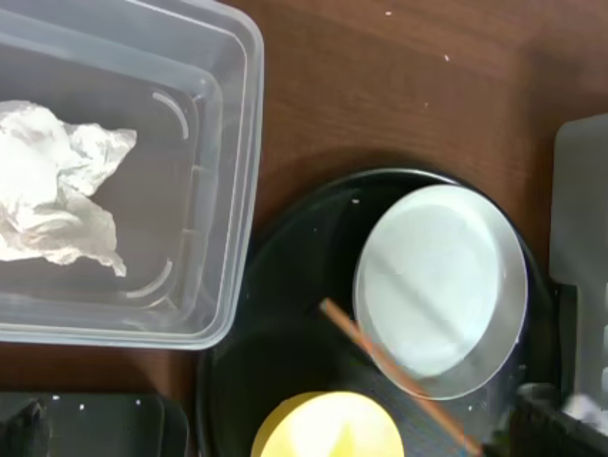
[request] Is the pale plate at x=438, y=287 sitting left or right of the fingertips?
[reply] Right
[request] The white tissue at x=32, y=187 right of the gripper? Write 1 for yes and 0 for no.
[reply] 0
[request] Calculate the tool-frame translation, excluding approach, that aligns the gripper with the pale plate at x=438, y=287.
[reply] 0.143 m right, 0.139 m down
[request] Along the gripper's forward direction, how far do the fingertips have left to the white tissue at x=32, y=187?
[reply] About 0.191 m
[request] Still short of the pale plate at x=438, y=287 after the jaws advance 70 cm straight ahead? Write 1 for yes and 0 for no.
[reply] 0
